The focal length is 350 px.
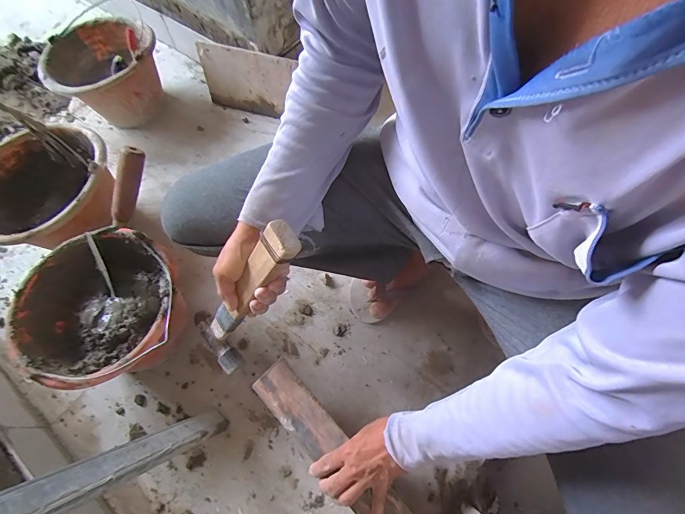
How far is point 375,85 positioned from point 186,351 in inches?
21.13

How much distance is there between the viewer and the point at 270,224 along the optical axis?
0.36m

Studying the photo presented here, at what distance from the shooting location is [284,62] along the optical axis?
776 mm

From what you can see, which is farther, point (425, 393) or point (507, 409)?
point (425, 393)

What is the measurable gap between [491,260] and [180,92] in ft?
3.03

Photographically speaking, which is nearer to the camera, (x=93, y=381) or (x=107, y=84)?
(x=93, y=381)

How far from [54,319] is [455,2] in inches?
26.89

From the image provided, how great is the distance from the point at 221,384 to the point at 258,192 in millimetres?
380

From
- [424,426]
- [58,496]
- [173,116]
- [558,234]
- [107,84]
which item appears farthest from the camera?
[173,116]

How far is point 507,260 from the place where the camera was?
326 mm

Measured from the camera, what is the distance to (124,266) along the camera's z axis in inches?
22.94

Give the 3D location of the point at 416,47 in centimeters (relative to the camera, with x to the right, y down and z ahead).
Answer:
(4.5, -12.9, 21.6)

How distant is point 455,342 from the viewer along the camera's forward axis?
623 mm

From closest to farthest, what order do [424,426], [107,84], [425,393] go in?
[424,426], [425,393], [107,84]

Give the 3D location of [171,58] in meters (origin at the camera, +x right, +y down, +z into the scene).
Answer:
(-0.473, -0.548, 0.962)

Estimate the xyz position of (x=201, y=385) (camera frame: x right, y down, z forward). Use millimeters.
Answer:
(-247, 225, 606)

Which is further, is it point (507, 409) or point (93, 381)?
point (93, 381)

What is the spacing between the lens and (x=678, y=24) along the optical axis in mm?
120

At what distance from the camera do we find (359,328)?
0.64 m

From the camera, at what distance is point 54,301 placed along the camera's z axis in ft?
1.79

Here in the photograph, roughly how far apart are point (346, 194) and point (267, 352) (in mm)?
346

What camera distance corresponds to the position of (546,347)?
1.078 ft

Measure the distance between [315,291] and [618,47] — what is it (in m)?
0.58
